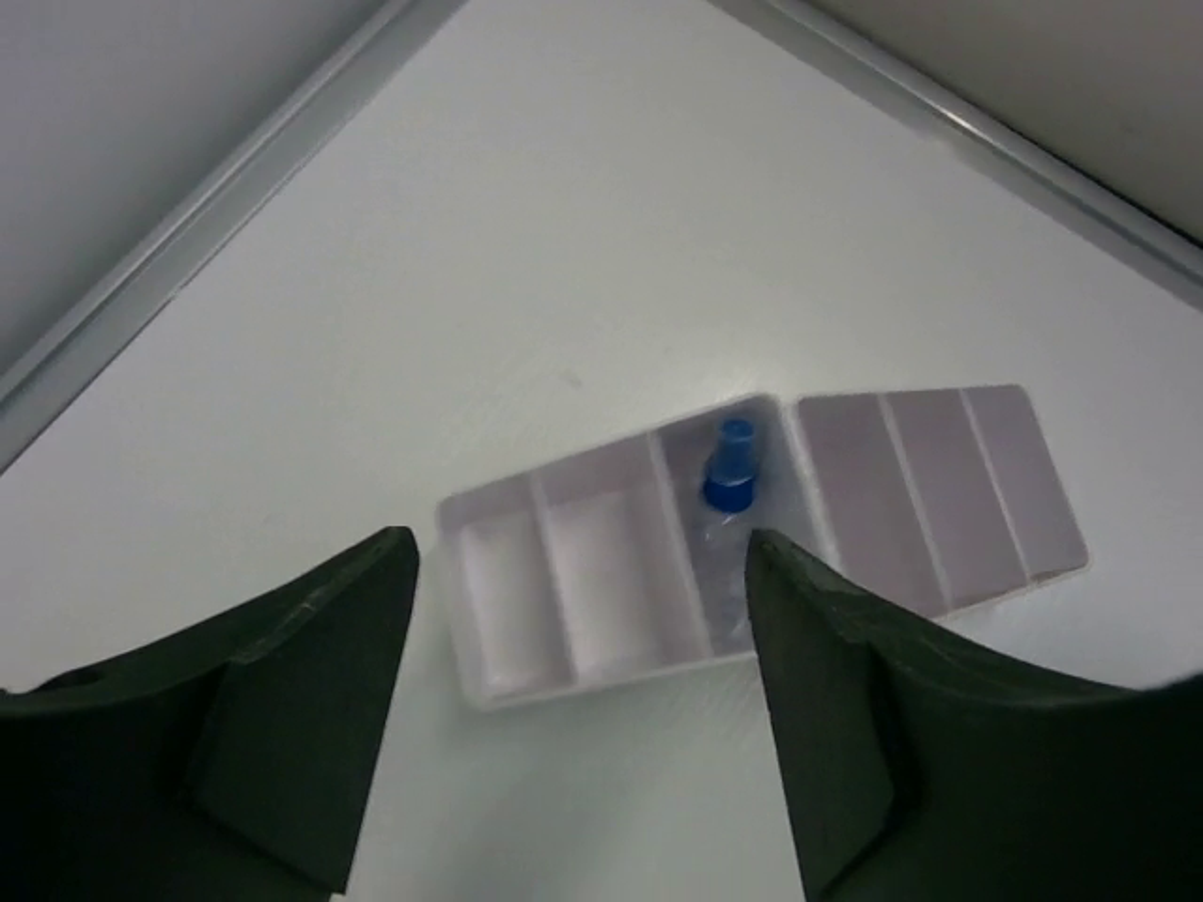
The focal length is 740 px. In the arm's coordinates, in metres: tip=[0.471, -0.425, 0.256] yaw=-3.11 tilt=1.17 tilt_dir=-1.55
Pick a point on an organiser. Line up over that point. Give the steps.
Organiser: at (608, 534)
Spot straight below the gripper: (577, 611)
Error right in the image ≈ 0.013 m
Error up in the image ≈ 0.032 m
Image right, in the arm's axes = (cos(yaw), sin(yaw)) = (cos(-3.11), sin(-3.11)) = (-1.000, -0.032)
Image up, in the arm's axes = (-sin(yaw), cos(yaw)) = (0.032, -1.000)
Move = error right × image right + error up × image up = 0.013 × (-1.000, -0.032) + 0.032 × (0.032, -1.000) = (-0.012, -0.032) m
New position = tip + move = (0.471, -0.425) + (-0.012, -0.032) = (0.459, -0.457) m
Distance to move = √((-0.012)² + (-0.032)²) = 0.034 m
Lined up before the move (within 0.02 m)? 0.034 ≥ 0.02, so no
